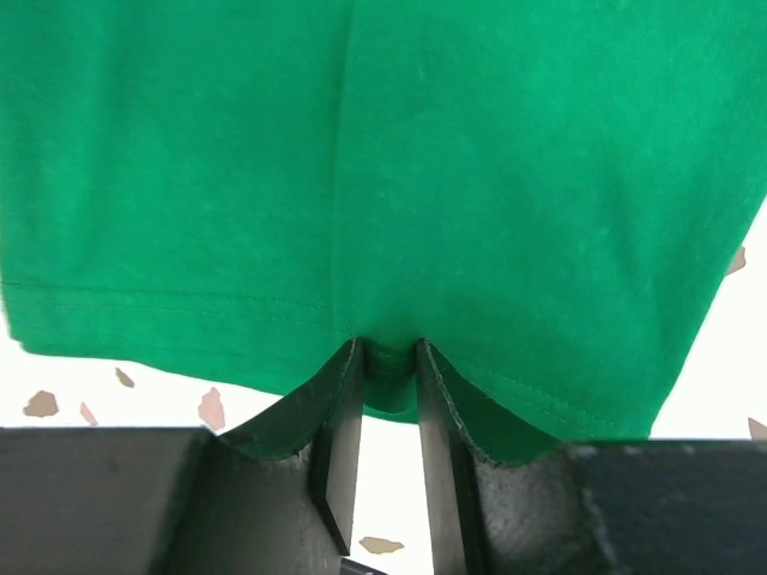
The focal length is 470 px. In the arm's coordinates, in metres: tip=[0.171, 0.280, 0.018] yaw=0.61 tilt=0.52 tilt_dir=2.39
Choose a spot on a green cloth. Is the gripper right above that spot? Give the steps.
Green cloth: at (248, 185)
Spot straight below the gripper: (388, 351)
Offset right in the image: about -0.041 m
Offset up in the image: about 0.052 m
Image right, in the arm's axes = (cos(yaw), sin(yaw)) = (cos(0.61), sin(0.61)) = (0.820, 0.573)
Image up, in the arm's axes = (-sin(yaw), cos(yaw)) = (-0.573, 0.820)
Move = offset right * image right + offset up * image up = -0.041 * (0.820, 0.573) + 0.052 * (-0.573, 0.820) = (-0.063, 0.019) m
Goal = tip + move = (0.171, 0.280) + (-0.063, 0.019) = (0.108, 0.299) m
Distance to move = sqrt((-0.063)^2 + 0.019^2) = 0.066 m
Lined up (within 0.02 m)? 0.066 >= 0.02, so no
